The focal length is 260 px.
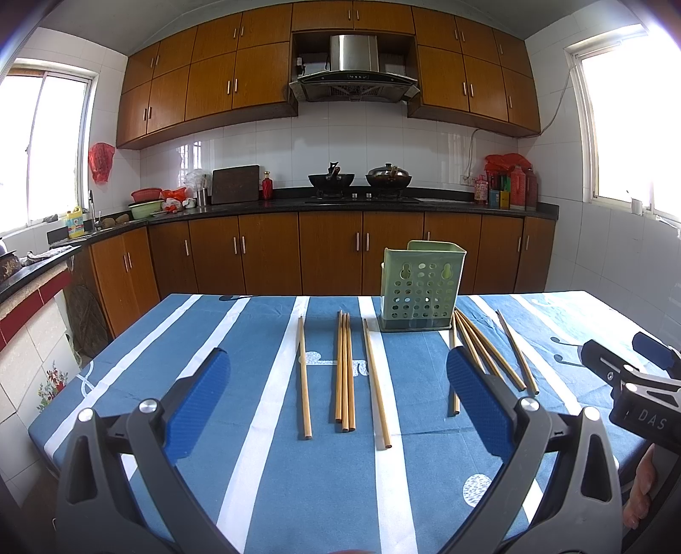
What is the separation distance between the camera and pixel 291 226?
4.831ft

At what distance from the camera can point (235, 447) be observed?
0.202m

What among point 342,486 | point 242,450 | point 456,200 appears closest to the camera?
point 342,486

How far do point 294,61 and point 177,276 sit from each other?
1741 mm

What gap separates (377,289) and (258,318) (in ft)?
3.991

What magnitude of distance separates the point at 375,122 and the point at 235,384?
2028 mm

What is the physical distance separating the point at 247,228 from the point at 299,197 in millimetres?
595

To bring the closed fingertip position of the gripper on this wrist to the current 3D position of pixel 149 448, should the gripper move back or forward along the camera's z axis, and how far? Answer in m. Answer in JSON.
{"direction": "back", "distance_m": 0.086}

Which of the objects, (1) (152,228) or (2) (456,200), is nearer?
(1) (152,228)

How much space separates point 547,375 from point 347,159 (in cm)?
191.4

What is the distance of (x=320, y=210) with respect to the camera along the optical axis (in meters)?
1.442

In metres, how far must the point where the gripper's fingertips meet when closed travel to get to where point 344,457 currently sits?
0.149

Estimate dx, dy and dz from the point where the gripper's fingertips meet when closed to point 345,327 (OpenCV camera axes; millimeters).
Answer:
(11, 47, 294)

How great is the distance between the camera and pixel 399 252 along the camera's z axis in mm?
367

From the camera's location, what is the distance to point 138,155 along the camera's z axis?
5.716 feet

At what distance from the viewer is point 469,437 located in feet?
0.680

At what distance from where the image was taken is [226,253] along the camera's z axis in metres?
1.518

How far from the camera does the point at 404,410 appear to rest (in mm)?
257

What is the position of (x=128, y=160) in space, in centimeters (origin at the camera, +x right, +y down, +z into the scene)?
(-192.7, -107.5, 161.7)

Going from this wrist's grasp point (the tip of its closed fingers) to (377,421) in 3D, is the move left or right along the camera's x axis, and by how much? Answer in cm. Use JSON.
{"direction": "right", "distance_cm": 4.0}

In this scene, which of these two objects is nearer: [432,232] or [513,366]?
[513,366]

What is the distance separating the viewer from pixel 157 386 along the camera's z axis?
263mm

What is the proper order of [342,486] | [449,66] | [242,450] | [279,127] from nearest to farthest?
1. [342,486]
2. [242,450]
3. [449,66]
4. [279,127]

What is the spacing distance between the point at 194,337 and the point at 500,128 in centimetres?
236.5

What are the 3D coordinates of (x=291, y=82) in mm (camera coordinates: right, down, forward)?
(-303, -1237, 1305)

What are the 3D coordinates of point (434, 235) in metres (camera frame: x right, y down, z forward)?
(0.575, -0.254, 1.495)

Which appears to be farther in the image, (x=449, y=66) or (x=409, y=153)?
(x=409, y=153)
